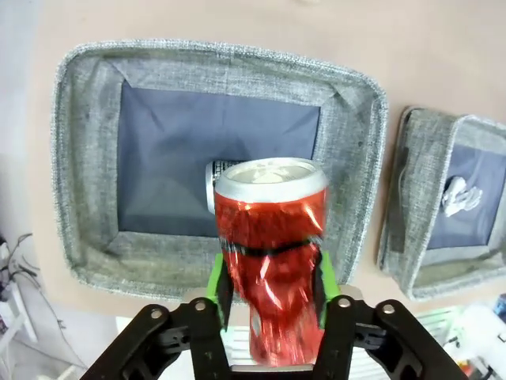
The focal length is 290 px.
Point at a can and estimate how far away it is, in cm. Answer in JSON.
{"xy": [270, 229], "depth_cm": 11.6}
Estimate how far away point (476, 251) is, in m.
0.373
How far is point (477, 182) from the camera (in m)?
0.340
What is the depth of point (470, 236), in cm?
36.7
